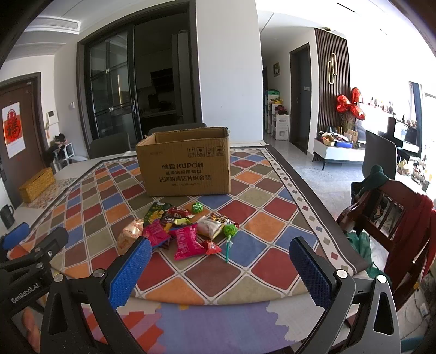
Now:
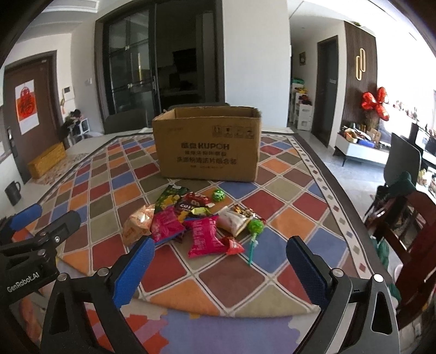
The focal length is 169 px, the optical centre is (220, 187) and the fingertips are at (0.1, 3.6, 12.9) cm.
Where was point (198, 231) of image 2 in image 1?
[181, 236]
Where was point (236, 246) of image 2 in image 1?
[214, 247]
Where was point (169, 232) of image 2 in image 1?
[157, 240]
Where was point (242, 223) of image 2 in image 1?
[217, 228]
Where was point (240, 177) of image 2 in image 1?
[215, 191]
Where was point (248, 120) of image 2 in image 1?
[217, 140]
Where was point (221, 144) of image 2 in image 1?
[196, 163]
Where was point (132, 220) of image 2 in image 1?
[125, 232]
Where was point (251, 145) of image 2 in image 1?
[221, 161]
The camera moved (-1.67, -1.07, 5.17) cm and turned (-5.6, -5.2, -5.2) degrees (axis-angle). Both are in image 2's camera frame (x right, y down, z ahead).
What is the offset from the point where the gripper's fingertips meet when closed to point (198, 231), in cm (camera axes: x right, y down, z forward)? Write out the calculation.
In image 1: (181, 236)
Lens distortion: too large to triangulate
Depth: about 23.6 cm
Right of the camera: about -3.2 cm
Down from the camera: about 6.3 cm
Offset = (right, down, depth) - fingertips = (-3.2, 6.3, 23.6) - (0.1, 3.6, 12.9) = (-3.3, 2.7, 10.7) cm
Between the fingers? no
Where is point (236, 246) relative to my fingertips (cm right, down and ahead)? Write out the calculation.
In image 1: (214, 247)
Lens distortion: small
Corrected for the turn = (214, 247) rotated by (5.6, 5.2, 5.2) degrees = (225, 229)
Parallax in y = 229 - 246 = -17 px
Pixels from centre = 229 - 187 = 42 px
Depth = (focal length * move down - pixels from centre * move ahead) / parallax = (169 * (-1.07) - 42 * 5.17) / (-17) = (-180.83 - 217.14) / (-17) = -397.97 / (-17) = 23.4 cm
Right of the camera: about 2.4 cm
Down from the camera: about 8.6 cm
Offset = (right, down, depth) - fingertips = (2.4, 8.6, 23.4) - (0.1, 3.6, 12.9) = (2.3, 5.0, 10.5) cm
Between the fingers? no
